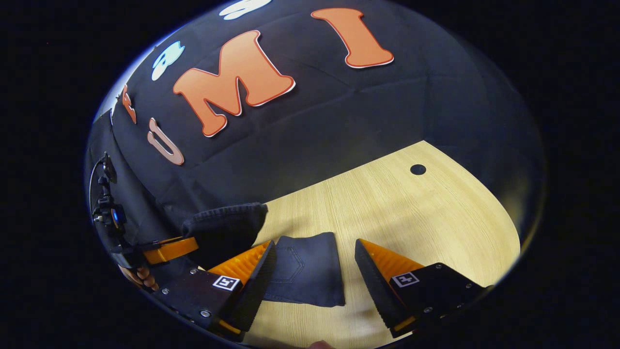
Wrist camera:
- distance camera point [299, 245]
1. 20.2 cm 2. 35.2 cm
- 2
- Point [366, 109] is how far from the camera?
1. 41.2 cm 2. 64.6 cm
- 1
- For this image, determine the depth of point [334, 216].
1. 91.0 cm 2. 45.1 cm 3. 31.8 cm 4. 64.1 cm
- 2
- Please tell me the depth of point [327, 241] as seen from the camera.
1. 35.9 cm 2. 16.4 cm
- 1
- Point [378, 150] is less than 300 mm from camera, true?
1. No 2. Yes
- 1
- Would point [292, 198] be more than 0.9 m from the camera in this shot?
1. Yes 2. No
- 2
